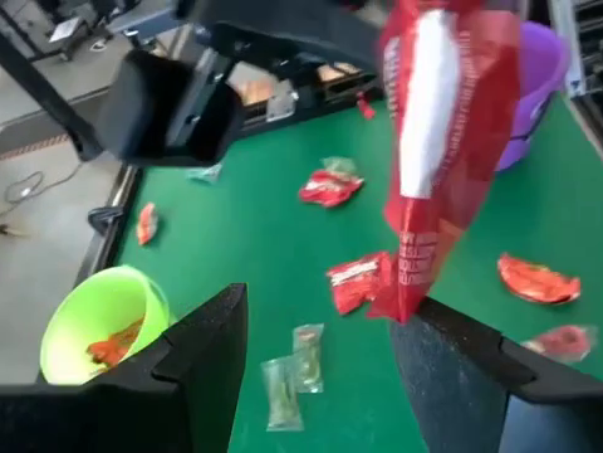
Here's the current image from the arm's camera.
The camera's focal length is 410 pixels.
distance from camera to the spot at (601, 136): 51.7cm
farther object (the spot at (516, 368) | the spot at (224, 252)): the spot at (224, 252)
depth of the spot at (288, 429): 42.7cm
